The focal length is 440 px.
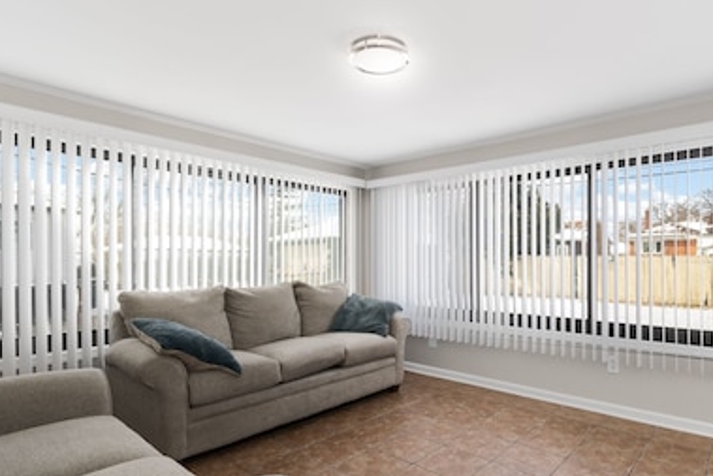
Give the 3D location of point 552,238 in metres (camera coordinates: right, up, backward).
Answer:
(1.66, 0.00, -3.56)

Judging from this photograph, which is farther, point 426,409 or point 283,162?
point 283,162

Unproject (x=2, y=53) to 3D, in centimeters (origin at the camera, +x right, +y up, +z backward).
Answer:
(-195, 103, -267)

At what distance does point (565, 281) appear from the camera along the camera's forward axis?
3483 millimetres

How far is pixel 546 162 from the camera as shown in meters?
3.60

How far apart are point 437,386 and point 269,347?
5.50ft

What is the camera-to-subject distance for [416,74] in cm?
270

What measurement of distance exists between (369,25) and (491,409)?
9.61 feet

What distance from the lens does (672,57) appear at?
2352mm

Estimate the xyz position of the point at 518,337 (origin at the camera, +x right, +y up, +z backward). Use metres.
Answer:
(1.45, -0.88, -3.77)

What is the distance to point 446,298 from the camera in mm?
4354

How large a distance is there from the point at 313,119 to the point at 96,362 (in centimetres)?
240

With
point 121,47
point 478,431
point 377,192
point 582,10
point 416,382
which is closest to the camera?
point 582,10

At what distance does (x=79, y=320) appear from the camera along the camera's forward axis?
128 inches

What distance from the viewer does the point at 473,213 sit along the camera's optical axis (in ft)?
13.6

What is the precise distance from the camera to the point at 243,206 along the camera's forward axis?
4183 millimetres

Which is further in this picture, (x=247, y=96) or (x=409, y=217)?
(x=409, y=217)

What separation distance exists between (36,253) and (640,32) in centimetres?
381

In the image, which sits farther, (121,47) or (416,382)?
(416,382)

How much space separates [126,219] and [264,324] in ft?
4.30

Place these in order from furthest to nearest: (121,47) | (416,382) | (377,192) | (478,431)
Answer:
(377,192), (416,382), (478,431), (121,47)

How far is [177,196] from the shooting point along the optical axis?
148 inches

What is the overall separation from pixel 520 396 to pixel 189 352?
275 centimetres
